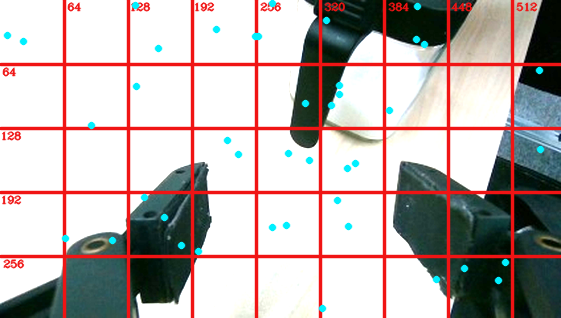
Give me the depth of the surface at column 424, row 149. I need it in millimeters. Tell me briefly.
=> That's 175 millimetres.
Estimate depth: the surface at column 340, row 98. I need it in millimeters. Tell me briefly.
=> Close to 155 millimetres.
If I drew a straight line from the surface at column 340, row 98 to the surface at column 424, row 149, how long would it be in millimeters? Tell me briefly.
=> I get 65 millimetres.
